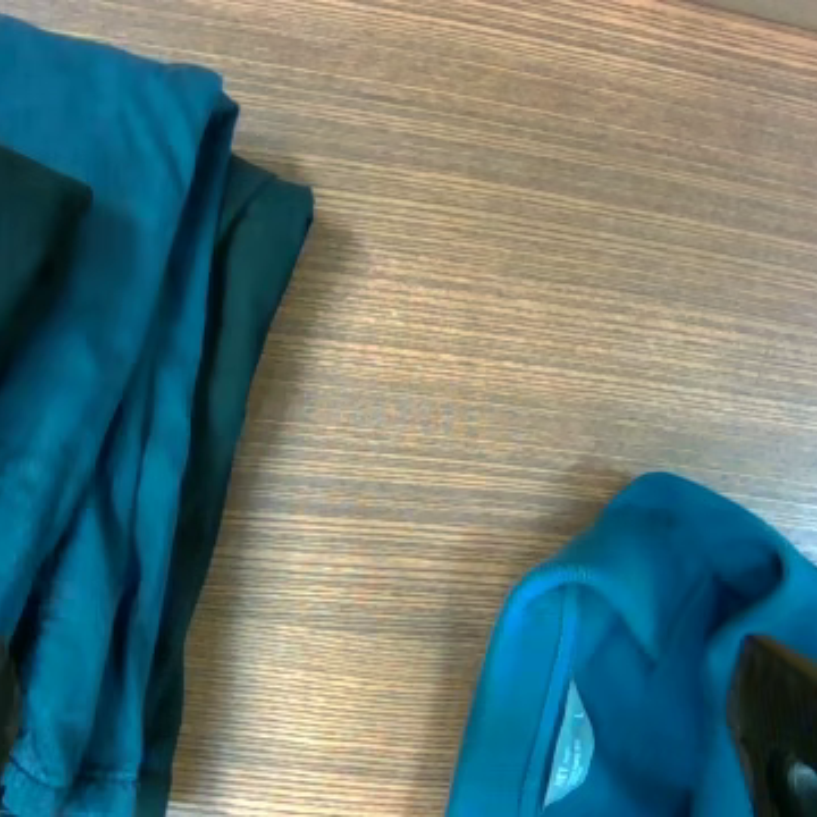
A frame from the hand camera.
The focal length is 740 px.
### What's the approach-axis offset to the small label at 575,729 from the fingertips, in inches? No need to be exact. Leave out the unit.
5

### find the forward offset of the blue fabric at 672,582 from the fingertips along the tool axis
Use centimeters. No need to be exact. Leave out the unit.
14

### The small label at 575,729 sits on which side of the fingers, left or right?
right

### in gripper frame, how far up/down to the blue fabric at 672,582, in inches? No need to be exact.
4 down

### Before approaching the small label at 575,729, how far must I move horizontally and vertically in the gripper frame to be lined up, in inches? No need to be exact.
3 right, 6 down

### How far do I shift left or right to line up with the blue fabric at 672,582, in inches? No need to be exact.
4 right

